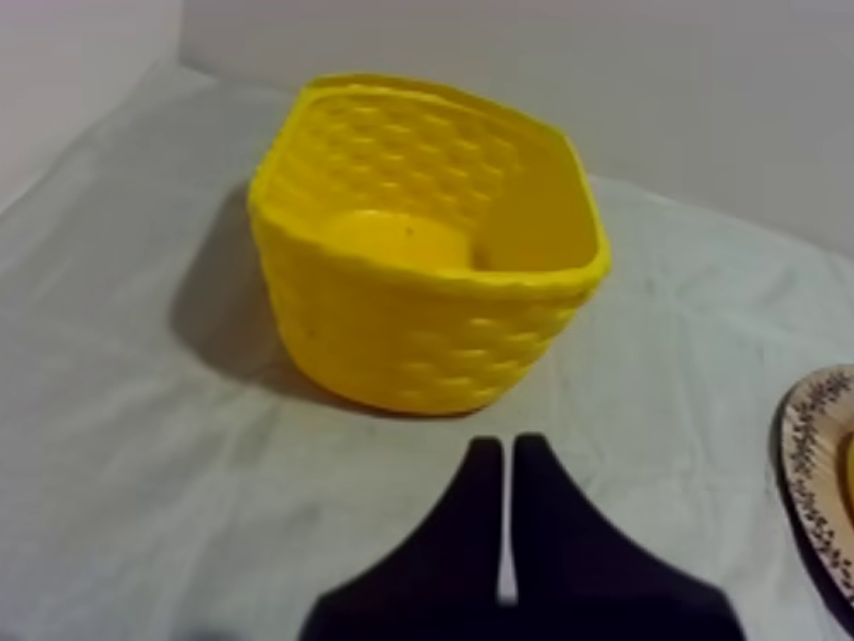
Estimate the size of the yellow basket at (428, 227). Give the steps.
True size ≈ 17.8 cm
Edges: (256, 174), (570, 318)
Size in pixels = √((570 - 256)² + (318 - 174)²) = 345 px
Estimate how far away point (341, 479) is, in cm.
32.5
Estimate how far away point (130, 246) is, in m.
0.408
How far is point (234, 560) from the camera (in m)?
0.272
